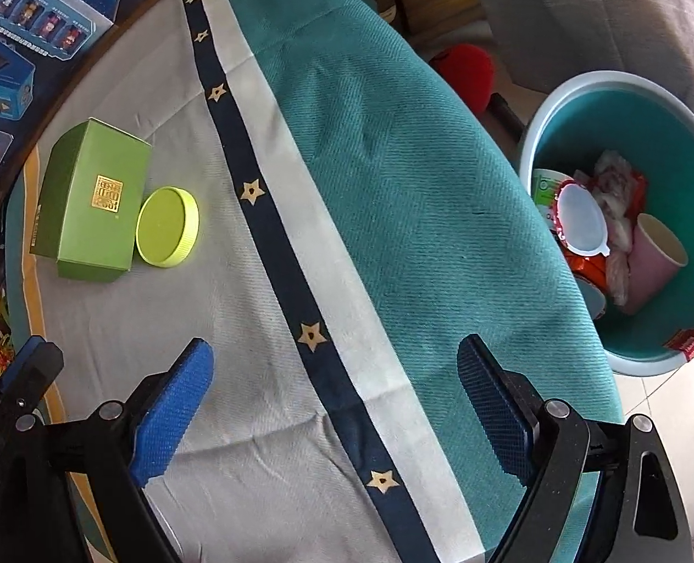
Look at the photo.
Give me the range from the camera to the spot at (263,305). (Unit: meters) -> approximately 0.182 meters
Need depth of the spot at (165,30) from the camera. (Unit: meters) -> approximately 0.237 meters
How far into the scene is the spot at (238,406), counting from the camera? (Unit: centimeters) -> approximately 18.3 centimeters
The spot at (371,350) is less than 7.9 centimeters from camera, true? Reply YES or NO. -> NO
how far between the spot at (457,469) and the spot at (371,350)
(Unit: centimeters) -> approximately 8.0 centimeters
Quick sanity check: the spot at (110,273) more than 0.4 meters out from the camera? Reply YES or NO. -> NO
